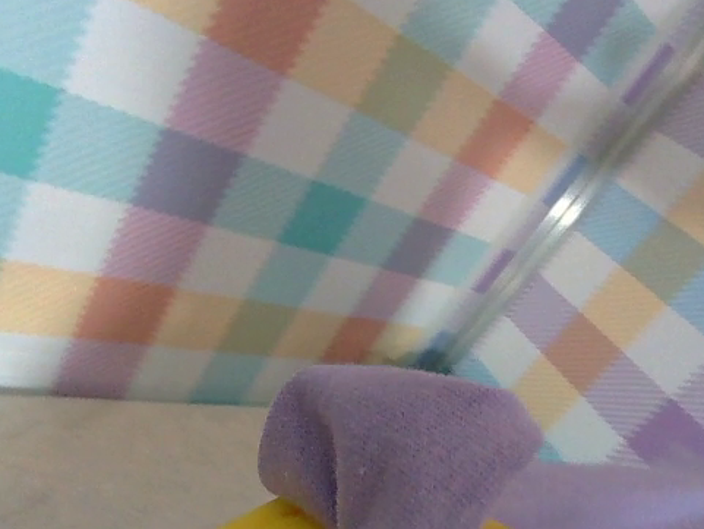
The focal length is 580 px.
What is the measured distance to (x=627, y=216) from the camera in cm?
83.0

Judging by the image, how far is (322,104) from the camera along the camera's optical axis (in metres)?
0.593

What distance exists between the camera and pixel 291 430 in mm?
81

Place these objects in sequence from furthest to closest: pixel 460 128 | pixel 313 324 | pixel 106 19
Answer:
pixel 313 324 → pixel 460 128 → pixel 106 19

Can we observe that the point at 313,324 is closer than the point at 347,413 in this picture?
No

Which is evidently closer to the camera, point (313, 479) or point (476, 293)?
point (313, 479)

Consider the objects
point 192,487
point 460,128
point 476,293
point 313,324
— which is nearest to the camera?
point 192,487

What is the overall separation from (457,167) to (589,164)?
246mm

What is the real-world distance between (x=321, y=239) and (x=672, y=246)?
0.478 metres

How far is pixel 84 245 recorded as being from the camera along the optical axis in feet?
1.846

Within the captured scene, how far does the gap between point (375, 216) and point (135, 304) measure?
0.993 feet

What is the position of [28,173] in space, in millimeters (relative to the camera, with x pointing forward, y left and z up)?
(498, 279, 78)

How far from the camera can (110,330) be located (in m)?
0.638

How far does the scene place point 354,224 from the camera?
2.357 ft

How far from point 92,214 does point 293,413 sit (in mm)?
529

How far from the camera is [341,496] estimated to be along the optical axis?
6.7cm

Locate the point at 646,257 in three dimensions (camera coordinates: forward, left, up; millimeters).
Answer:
(800, -412, 10)

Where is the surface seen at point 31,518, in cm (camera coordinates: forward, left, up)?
(51.5, 29.6, -23.4)

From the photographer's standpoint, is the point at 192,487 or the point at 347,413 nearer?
the point at 347,413

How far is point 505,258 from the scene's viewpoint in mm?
918

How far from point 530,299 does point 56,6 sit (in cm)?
74.4

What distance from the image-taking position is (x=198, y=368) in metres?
0.740

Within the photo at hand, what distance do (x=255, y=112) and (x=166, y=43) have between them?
0.344 feet
